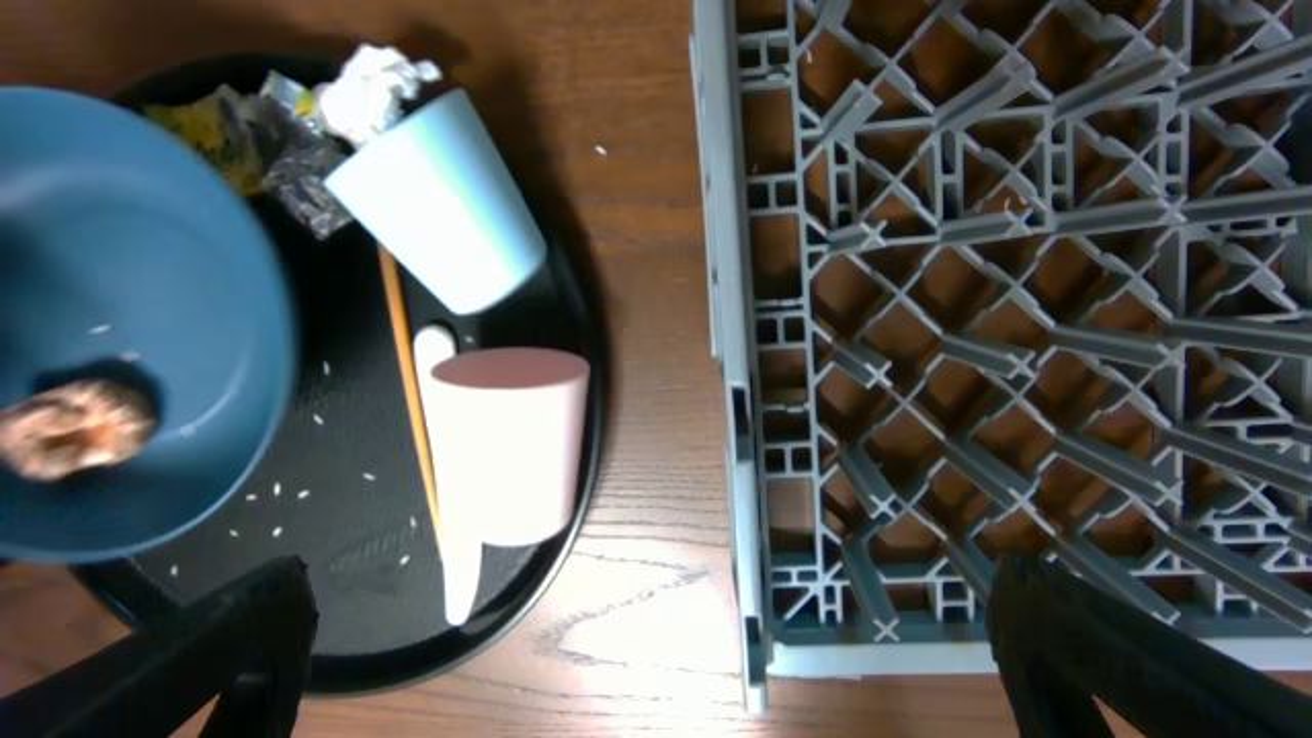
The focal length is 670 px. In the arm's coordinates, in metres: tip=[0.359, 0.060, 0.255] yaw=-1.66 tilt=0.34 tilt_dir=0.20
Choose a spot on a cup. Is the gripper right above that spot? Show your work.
Cup: at (425, 187)
Where the gripper would land: (702, 379)
Error right in the picture ≈ -0.123 m
Error up in the picture ≈ 0.093 m
Picture right, in the arm's axes = (cos(yaw), sin(yaw)) = (cos(-1.66), sin(-1.66)) = (-0.089, -0.996)
Picture up, in the arm's axes = (-sin(yaw), cos(yaw)) = (0.996, -0.089)
Move = error right × picture right + error up × picture up = -0.123 × (-0.089, -0.996) + 0.093 × (0.996, -0.089) = (0.104, 0.114) m
Goal = tip + move = (0.359, 0.060) + (0.104, 0.114) = (0.463, 0.174) m
Length of the move = √(0.104² + 0.114²) = 0.154 m
Lined up (within 0.02 m)? 0.154 ≥ 0.02, so no
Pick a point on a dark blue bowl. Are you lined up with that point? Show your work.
Dark blue bowl: at (138, 255)
Where the gripper would land: (702, 379)
Error right in the picture ≈ -0.305 m
Error up in the picture ≈ 0.068 m
Picture right, in the arm's axes = (cos(yaw), sin(yaw)) = (cos(-1.66), sin(-1.66)) = (-0.089, -0.996)
Picture up, in the arm's axes = (-sin(yaw), cos(yaw)) = (0.996, -0.089)
Move = error right × picture right + error up × picture up = -0.305 × (-0.089, -0.996) + 0.068 × (0.996, -0.089) = (0.095, 0.298) m
Goal = tip + move = (0.359, 0.060) + (0.095, 0.298) = (0.454, 0.358) m
Length of the move = √(0.095² + 0.298²) = 0.313 m
Lined up (within 0.02 m)? 0.313 ≥ 0.02, so no
